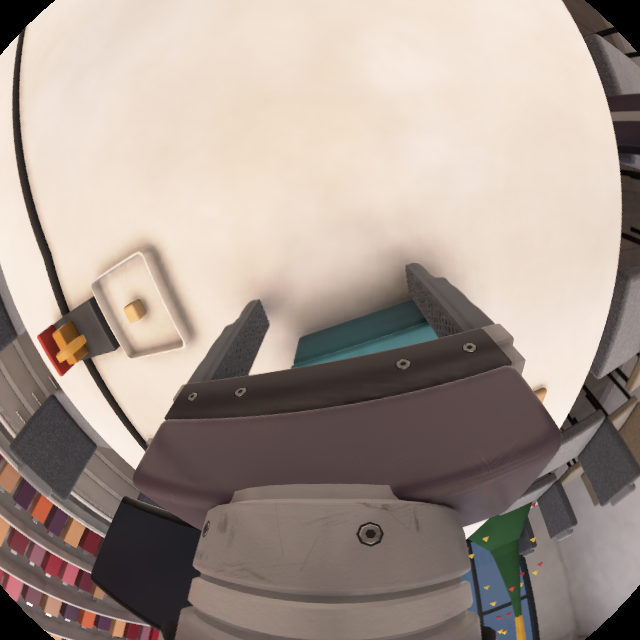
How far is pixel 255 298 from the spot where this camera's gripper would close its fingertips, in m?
0.067

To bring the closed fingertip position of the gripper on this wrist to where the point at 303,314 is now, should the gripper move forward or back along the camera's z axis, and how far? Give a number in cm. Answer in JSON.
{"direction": "forward", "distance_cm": 2.3}

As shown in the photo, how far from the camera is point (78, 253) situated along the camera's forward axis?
185 mm

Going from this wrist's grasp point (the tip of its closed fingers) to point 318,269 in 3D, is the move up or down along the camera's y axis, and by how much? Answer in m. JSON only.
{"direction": "up", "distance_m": 0.021}

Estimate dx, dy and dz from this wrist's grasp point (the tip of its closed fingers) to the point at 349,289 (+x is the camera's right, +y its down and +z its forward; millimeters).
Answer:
(13, -6, 10)

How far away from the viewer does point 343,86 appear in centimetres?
12.0

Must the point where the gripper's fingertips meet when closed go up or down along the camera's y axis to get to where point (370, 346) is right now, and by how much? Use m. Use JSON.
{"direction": "down", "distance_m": 0.036}

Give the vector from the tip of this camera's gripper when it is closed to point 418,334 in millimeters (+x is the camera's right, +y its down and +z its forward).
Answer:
(55, 28, -27)

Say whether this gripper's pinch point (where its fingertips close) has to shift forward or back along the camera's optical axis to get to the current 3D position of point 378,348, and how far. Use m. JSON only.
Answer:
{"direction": "back", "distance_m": 0.020}

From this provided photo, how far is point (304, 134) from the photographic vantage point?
0.140 meters

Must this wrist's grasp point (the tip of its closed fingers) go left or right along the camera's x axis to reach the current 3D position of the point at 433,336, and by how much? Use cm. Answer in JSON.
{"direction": "right", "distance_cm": 6.7}

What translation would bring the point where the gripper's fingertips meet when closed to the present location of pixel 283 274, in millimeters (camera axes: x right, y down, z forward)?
(-39, -17, 7)

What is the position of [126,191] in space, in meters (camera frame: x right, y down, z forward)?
(-0.175, -0.116, 0.157)

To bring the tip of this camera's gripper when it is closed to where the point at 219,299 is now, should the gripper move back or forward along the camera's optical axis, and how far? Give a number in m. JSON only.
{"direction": "forward", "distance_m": 0.020}

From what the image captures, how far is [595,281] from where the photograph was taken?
164 mm

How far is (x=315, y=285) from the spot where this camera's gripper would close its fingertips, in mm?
20

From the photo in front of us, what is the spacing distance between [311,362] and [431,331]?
0.086 metres

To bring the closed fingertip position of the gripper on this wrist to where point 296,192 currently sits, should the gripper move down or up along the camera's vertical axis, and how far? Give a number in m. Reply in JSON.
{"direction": "up", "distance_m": 0.072}
